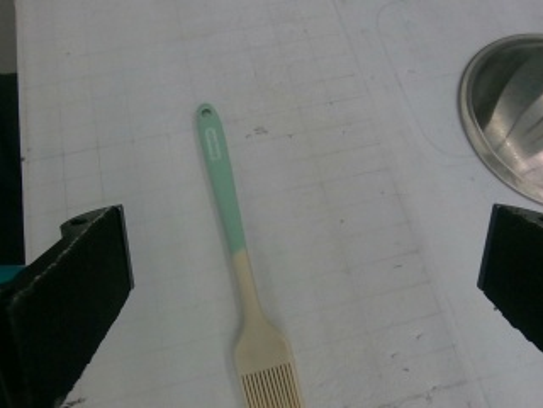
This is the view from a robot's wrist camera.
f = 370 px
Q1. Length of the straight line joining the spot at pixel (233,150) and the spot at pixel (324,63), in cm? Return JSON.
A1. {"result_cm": 10.0}

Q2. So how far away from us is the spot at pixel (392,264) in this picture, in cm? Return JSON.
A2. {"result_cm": 23.4}

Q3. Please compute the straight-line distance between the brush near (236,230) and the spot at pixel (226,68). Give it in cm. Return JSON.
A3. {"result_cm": 12.4}

